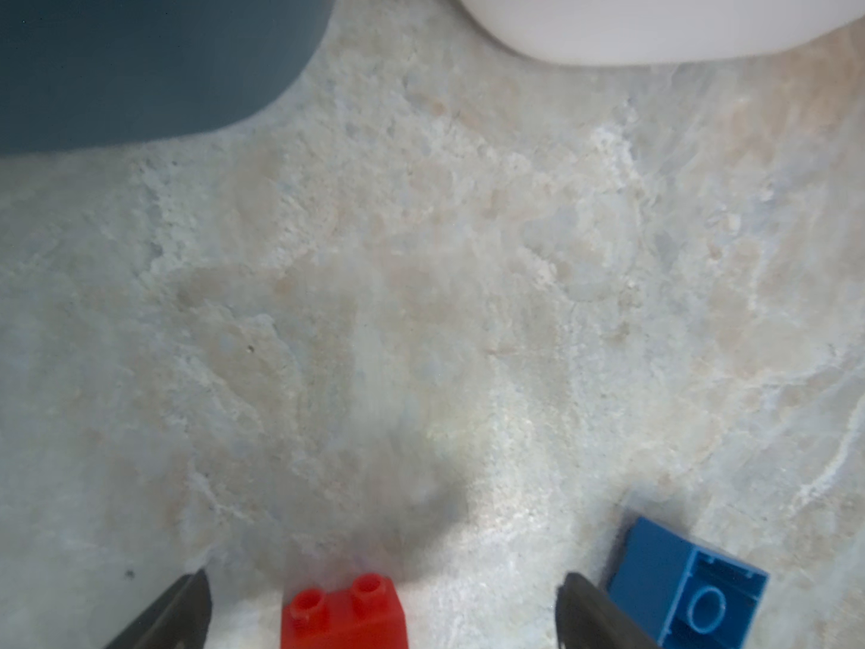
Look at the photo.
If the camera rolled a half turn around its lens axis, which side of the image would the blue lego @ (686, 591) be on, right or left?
left

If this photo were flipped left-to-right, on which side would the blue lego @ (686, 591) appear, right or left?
left

